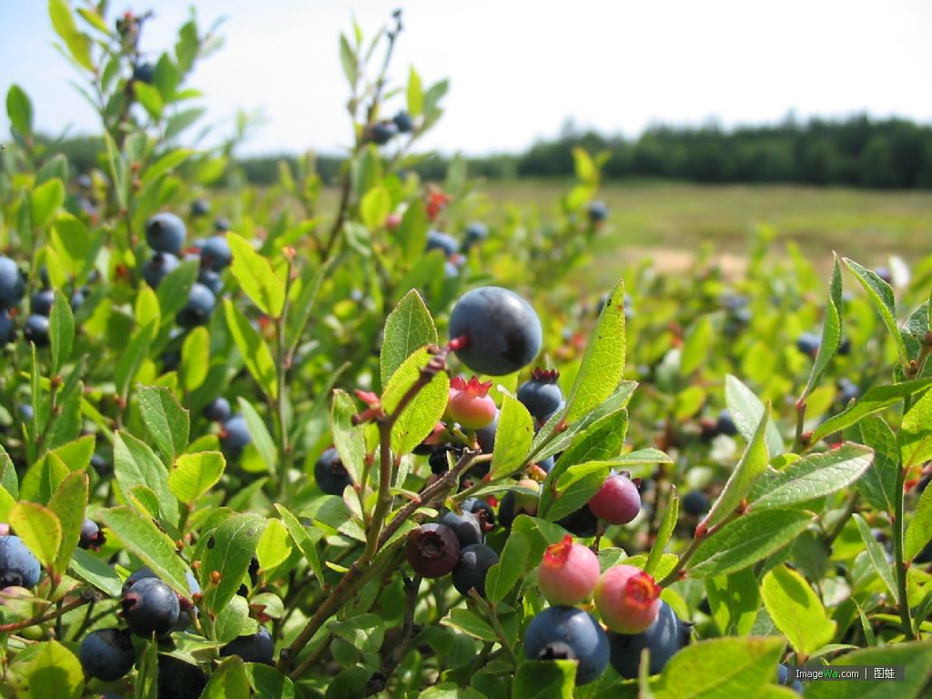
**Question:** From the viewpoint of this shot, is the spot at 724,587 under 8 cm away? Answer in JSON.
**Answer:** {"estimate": false}

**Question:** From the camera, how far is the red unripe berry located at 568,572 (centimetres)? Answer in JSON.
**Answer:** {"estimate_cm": 11.9}

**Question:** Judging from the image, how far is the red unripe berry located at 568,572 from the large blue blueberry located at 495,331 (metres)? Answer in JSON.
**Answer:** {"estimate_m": 0.029}

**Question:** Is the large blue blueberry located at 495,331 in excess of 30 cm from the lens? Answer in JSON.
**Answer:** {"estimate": false}

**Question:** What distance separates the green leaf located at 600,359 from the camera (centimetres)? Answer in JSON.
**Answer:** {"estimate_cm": 12.7}

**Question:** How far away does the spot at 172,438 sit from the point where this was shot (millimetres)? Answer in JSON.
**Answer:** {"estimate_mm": 156}

